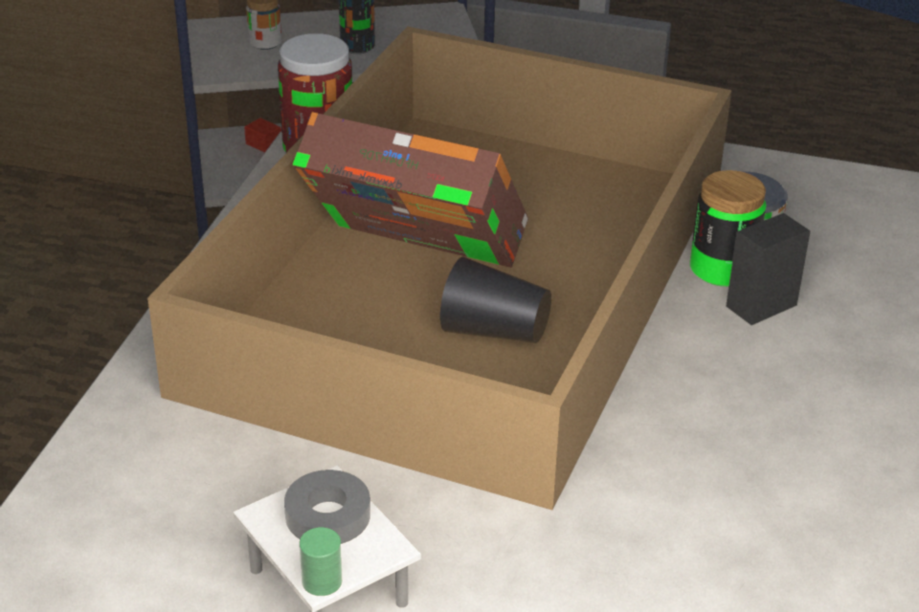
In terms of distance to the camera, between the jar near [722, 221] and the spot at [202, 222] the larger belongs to the spot at [202, 222].
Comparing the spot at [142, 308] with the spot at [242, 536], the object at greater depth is the spot at [142, 308].
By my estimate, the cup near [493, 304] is 1.52 meters from the camera.
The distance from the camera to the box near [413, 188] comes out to 1.54 meters.
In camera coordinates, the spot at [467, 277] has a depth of 1.53 meters.
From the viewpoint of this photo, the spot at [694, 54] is 4.00 meters away.
